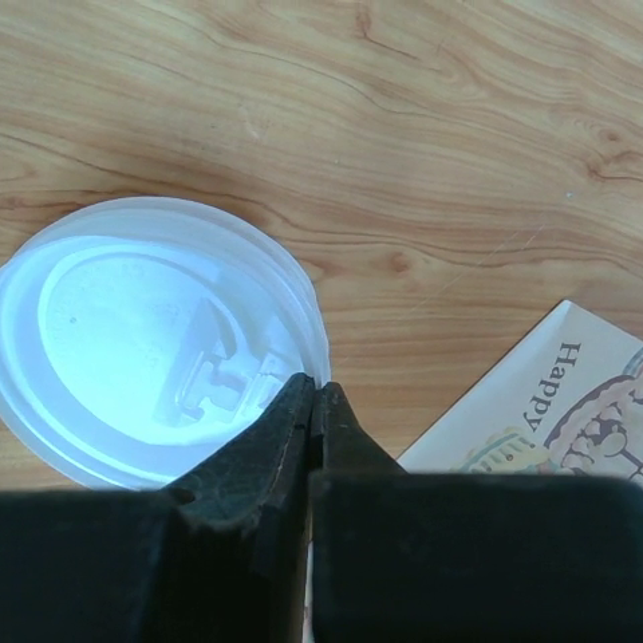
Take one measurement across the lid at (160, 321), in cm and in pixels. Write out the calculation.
Physical size ≈ 9.2 cm
Endpoints: (5, 421), (280, 245)
Size in pixels = √((280 - 5)² + (421 - 245)²) = 326 px
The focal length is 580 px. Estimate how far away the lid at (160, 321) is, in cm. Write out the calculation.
Distance from the camera = focal length · physical size / size in pixels = 580 · 9.2 / 326 = 16.4 cm
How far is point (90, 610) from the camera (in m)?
0.030
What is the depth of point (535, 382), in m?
0.257
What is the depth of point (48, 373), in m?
0.163
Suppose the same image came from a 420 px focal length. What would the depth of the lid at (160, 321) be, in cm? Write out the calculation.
Distance from the camera = focal length · physical size / size in pixels = 420 · 9.2 / 326 = 11.9 cm
